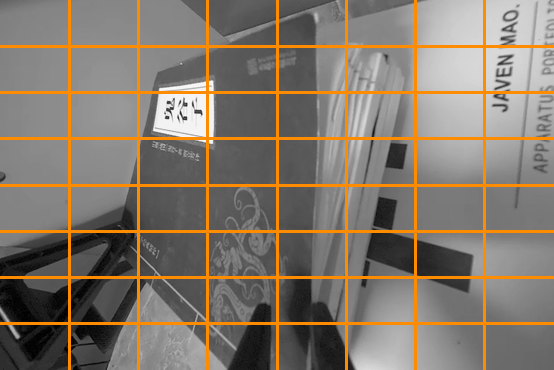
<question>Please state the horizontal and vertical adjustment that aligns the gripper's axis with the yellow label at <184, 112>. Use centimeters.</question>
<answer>6.2 left, then 2.7 up</answer>
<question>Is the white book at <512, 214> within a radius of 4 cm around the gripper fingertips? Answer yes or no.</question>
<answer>no</answer>
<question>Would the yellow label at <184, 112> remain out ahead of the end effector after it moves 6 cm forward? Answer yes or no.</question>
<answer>yes</answer>
